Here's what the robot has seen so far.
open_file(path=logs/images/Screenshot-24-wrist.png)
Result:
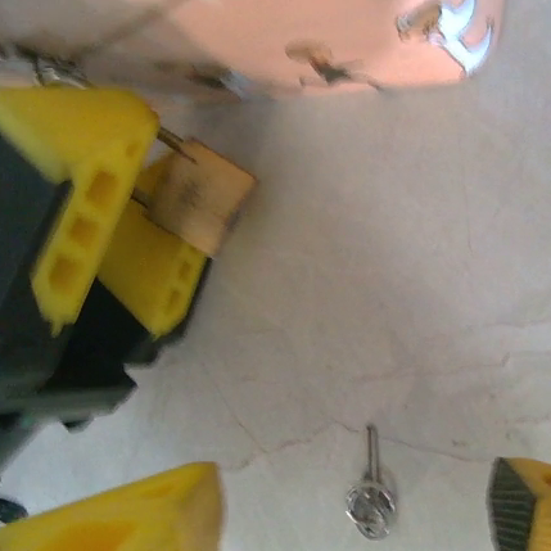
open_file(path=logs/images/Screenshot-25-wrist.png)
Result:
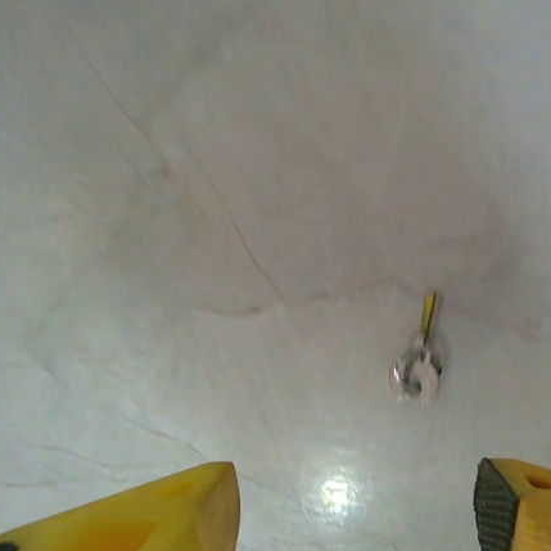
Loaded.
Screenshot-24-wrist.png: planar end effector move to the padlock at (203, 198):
left by 5 centimeters / up by 3 centimeters
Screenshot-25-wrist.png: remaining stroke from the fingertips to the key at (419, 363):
6 centimeters
